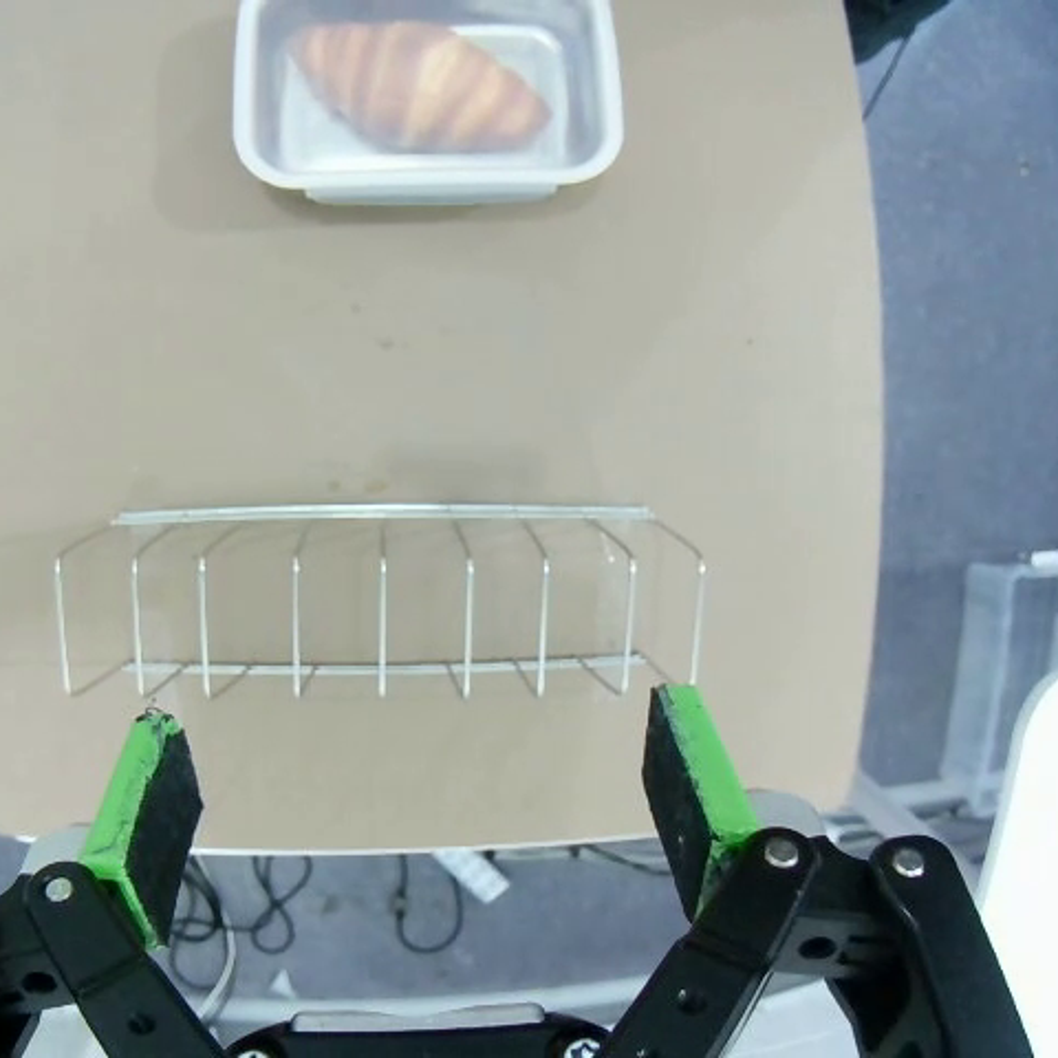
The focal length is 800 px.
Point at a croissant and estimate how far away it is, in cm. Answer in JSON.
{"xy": [411, 87], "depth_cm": 42.1}
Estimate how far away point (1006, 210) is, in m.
1.270
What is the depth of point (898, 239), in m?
1.274
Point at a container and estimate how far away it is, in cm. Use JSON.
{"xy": [338, 131], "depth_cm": 42.5}
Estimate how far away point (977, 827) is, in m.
1.514
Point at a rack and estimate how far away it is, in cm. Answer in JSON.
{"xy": [461, 594], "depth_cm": 44.3}
